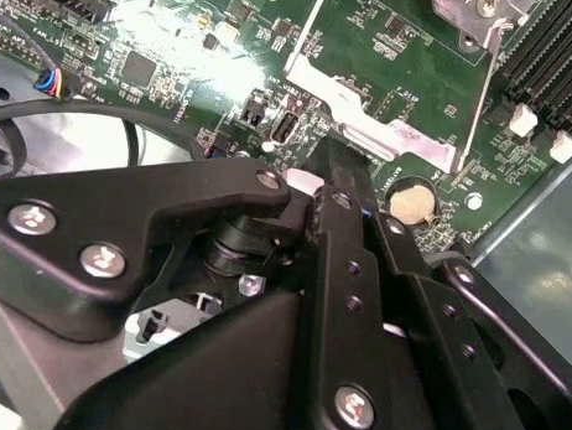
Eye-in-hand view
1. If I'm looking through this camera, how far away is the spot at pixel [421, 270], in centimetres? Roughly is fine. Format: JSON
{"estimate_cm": 11}
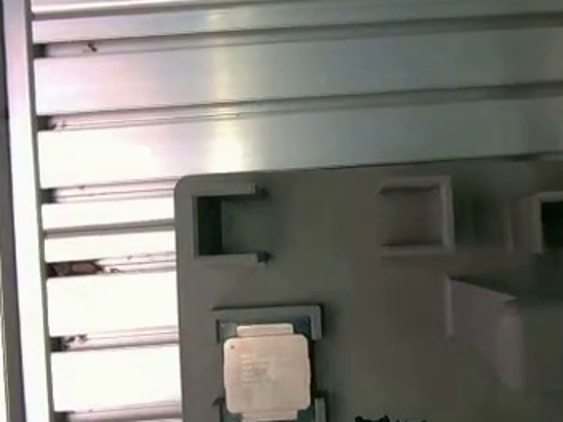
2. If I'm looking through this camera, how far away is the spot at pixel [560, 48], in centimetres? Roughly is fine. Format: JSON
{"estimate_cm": 34}
